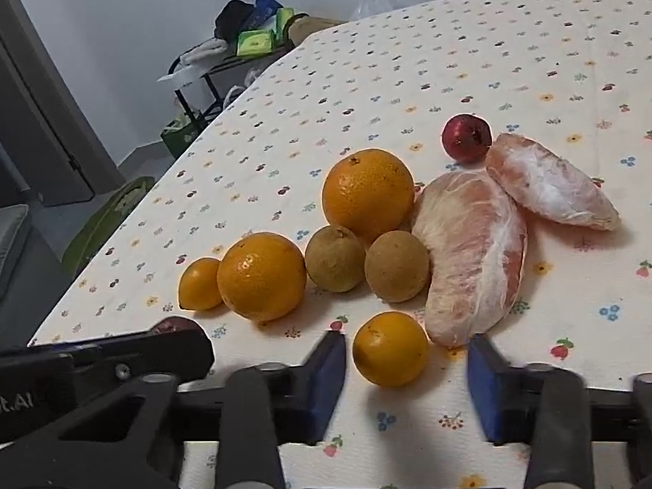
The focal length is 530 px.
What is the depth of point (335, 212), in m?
0.229
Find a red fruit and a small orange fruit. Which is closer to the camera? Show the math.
Red fruit: pixel (466, 135), depth ~ 25.3 cm
Small orange fruit: pixel (392, 345), depth ~ 16.3 cm
Depths: 16.3 < 25.3
Answer: small orange fruit
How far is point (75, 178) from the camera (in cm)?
252.3
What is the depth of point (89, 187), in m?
2.566
